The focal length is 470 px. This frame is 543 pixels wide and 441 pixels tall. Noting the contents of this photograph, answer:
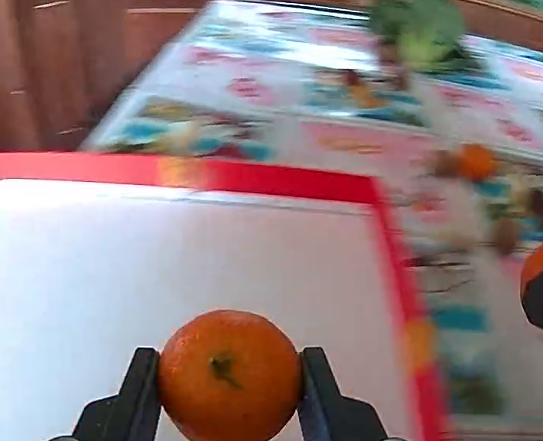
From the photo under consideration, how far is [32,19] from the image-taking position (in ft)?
4.05

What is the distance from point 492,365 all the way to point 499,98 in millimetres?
402

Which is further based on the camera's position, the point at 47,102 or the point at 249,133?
the point at 47,102

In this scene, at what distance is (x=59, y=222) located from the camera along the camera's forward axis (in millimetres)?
262

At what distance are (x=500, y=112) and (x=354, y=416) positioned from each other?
490 mm

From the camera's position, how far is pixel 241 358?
99mm

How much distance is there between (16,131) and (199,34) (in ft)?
3.85

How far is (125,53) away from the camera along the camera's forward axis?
4.605 feet

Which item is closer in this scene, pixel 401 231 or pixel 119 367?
pixel 119 367

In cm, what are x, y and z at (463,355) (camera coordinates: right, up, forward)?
(10.2, -6.9, 22.6)

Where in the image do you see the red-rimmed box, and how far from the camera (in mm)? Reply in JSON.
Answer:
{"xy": [108, 291], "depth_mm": 227}

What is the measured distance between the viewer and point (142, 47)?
4.549ft

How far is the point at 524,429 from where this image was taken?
7.49 inches

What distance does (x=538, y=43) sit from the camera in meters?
1.25

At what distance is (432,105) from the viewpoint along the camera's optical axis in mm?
470

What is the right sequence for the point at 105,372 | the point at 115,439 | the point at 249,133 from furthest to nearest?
1. the point at 249,133
2. the point at 105,372
3. the point at 115,439

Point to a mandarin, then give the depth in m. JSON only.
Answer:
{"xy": [228, 390], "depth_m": 0.095}

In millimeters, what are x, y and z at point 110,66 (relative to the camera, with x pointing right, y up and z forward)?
(-523, 517, 1439)

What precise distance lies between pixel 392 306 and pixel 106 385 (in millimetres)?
145
